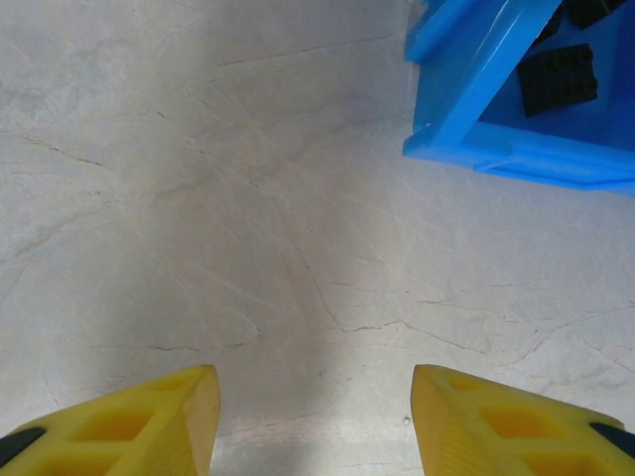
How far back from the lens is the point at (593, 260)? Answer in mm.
250

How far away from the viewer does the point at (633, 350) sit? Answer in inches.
10.1

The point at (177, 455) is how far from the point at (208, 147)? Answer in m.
0.168

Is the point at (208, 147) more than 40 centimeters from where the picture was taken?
no

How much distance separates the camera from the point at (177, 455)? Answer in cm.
6.7

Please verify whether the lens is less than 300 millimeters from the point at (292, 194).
yes

